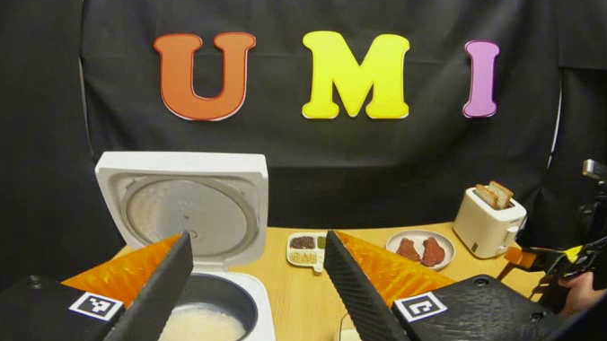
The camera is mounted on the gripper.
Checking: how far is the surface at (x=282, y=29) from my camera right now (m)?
0.75 m
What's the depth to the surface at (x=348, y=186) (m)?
0.94 m
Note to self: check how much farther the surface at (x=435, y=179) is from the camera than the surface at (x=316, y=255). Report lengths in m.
0.25 m
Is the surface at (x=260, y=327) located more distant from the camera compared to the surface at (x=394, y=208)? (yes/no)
no
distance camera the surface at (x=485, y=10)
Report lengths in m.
0.70 m
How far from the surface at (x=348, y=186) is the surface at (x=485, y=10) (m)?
0.85 m
